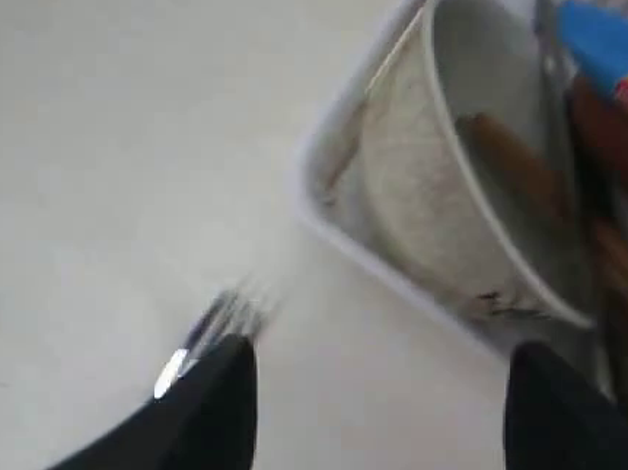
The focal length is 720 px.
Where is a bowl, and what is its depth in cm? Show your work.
Position in the image: (466, 239)
Opposite edges: (427, 2), (490, 315)
Span in the image = sqrt((490 - 427)^2 + (315 - 2)^2) = 319 px
Physical span: about 9.9 cm
Depth = focal length * physical span / span in the image = 720 * 9.9 / 319 = 22.3 cm
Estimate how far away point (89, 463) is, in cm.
7.6
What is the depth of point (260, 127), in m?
0.302
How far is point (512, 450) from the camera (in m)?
0.114
